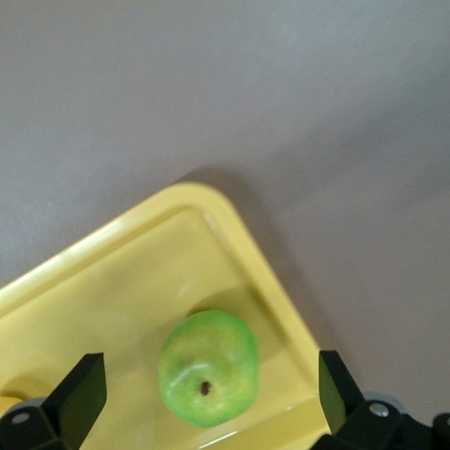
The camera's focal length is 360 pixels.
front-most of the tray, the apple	the apple
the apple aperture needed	7 cm
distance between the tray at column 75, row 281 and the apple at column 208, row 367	14 cm
